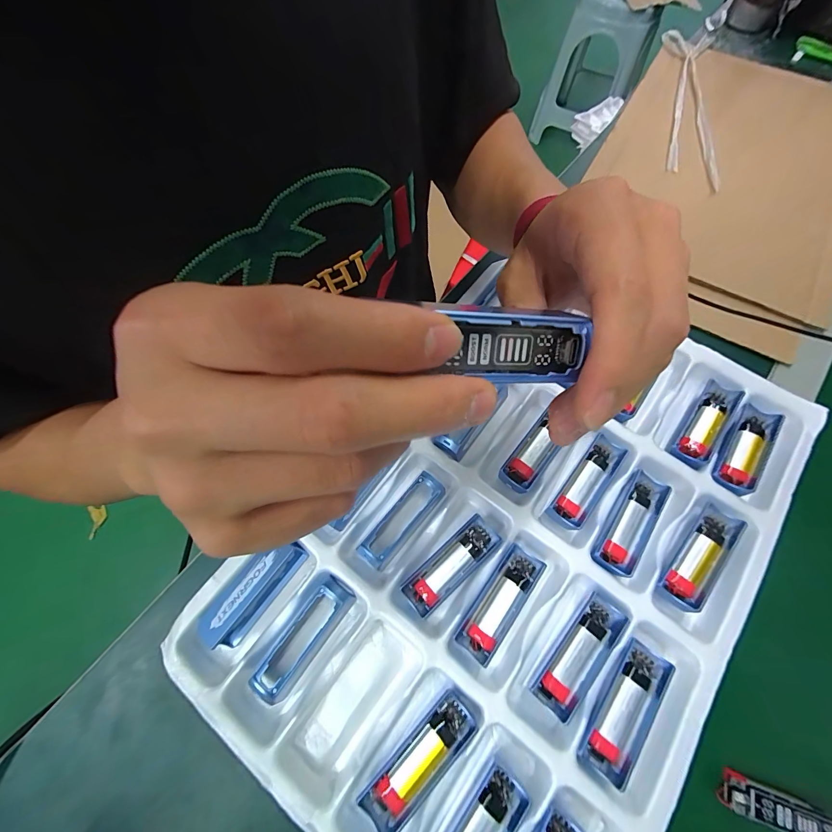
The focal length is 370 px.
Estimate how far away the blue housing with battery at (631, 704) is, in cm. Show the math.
Opposite edges: (647, 648), (594, 773)
Physical size: about 8.7 cm
Apparent size = sqrt((647 - 594)^2 + (773 - 648)^2) = 136 px
Distance = focal length * physical size / apparent size = 370 * 8.7 / 136 = 23.7 cm
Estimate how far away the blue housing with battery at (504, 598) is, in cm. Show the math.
Opposite edges: (529, 556), (469, 652)
Physical size: about 8.1 cm
Apparent size = sqrt((529 - 469)^2 + (652 - 556)^2) = 113 px
Distance = focal length * physical size / apparent size = 370 * 8.1 / 113 = 26.5 cm
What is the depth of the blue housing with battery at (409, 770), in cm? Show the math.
Opposite edges: (464, 705), (374, 822)
Physical size: about 9.2 cm
Apparent size = sqrt((464 - 374)^2 + (822 - 705)^2) = 148 px
Distance = focal length * physical size / apparent size = 370 * 9.2 / 148 = 23.0 cm
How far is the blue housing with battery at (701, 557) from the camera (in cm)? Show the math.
Opposite edges: (726, 515), (675, 603)
Physical size: about 7.5 cm
Apparent size = sqrt((726 - 675)^2 + (603 - 515)^2) = 102 px
Distance = focal length * physical size / apparent size = 370 * 7.5 / 102 = 27.2 cm
